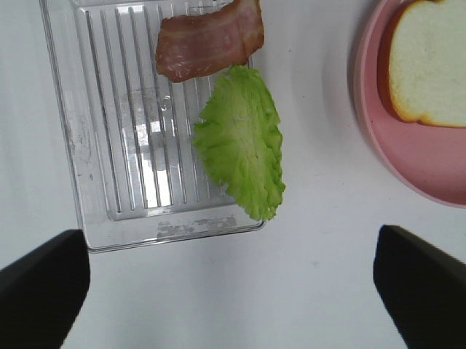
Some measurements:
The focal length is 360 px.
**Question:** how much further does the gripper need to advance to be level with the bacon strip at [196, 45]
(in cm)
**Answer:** about 19.3 centimeters

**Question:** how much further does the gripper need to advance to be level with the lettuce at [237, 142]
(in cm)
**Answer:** about 16.5 centimeters

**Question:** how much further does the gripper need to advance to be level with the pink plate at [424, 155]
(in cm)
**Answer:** about 19.2 centimeters

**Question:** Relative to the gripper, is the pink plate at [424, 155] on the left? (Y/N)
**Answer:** N

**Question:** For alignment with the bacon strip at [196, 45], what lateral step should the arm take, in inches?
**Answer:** left: 1.0 inches

